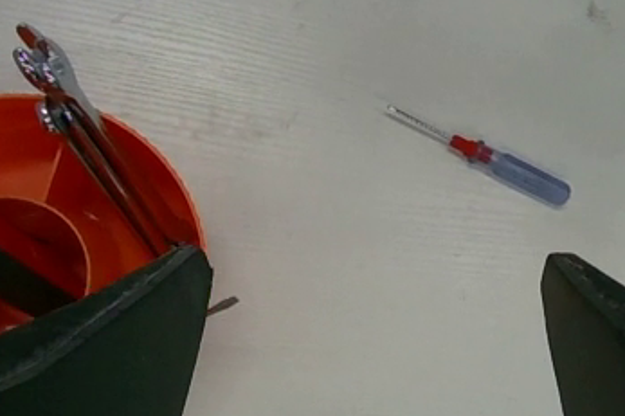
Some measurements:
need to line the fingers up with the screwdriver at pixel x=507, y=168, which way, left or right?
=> Hmm, right.
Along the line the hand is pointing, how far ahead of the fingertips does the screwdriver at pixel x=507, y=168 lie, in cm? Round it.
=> About 20 cm, forward only.
